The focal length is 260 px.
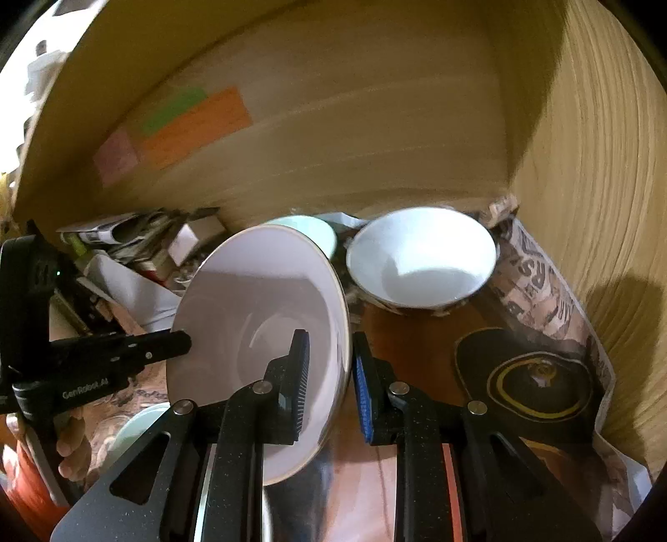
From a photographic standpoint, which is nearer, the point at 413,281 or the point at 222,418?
the point at 222,418

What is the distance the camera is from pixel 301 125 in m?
0.28

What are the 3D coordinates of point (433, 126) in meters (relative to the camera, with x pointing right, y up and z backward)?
(0.126, 0.176, -0.247)

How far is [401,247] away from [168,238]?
33.8cm

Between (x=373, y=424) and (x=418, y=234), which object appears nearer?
(x=373, y=424)

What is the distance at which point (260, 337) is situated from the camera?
0.18 metres

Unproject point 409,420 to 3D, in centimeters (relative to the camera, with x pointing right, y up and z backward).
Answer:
(2.4, -4.2, -6.3)

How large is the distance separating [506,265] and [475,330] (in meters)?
0.10

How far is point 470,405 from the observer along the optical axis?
0.221 feet

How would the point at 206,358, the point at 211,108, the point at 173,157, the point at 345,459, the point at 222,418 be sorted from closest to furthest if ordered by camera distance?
the point at 222,418 → the point at 345,459 → the point at 206,358 → the point at 211,108 → the point at 173,157

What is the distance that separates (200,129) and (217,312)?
0.902ft

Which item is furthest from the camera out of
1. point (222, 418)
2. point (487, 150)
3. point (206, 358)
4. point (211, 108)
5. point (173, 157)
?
point (173, 157)

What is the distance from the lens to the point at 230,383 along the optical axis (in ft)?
0.56

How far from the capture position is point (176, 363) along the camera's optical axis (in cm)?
16.3

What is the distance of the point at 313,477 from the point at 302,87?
0.38 meters

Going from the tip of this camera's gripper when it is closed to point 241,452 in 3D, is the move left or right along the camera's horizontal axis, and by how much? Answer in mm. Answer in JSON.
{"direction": "left", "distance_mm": 22}

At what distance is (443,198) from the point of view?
0.31m

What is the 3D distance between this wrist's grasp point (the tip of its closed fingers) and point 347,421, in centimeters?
8.8

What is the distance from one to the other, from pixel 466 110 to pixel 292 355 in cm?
31.1

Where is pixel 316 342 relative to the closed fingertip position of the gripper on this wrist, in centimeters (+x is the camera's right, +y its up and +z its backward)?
(-0.8, -0.5, -2.8)

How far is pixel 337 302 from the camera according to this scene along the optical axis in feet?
0.40

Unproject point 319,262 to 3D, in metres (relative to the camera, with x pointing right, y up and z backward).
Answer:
(-0.004, 0.007, -0.145)

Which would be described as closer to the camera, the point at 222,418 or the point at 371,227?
the point at 222,418

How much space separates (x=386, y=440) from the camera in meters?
0.07

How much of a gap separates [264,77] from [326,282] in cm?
27.5

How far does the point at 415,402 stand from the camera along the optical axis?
0.07m

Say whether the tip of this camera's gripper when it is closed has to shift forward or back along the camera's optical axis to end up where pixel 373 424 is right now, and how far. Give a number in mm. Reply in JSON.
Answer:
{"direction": "back", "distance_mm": 62}
